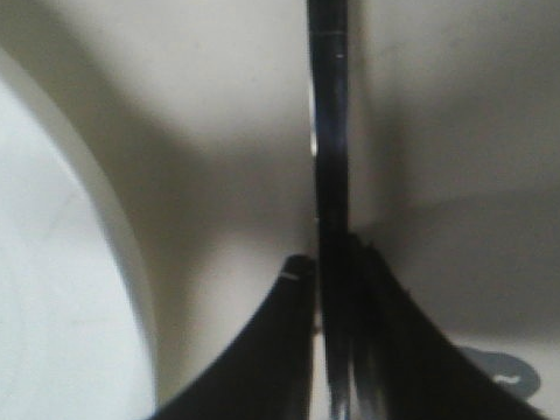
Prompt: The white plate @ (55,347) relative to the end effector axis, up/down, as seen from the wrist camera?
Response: Down 1 inch

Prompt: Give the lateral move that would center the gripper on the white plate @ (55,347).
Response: Left 3 inches

